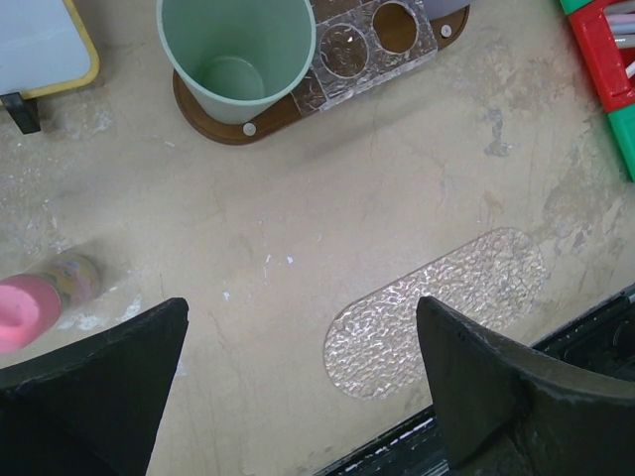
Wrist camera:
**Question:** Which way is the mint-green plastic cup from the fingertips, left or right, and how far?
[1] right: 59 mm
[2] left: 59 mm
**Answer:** 2

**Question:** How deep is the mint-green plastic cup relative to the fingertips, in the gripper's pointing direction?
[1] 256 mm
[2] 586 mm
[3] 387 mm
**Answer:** 1

